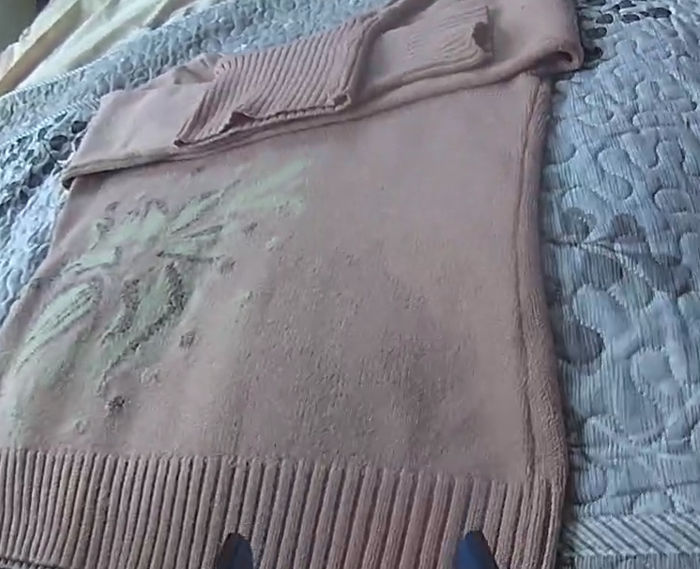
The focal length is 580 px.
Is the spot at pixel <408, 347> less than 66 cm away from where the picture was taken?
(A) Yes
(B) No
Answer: A
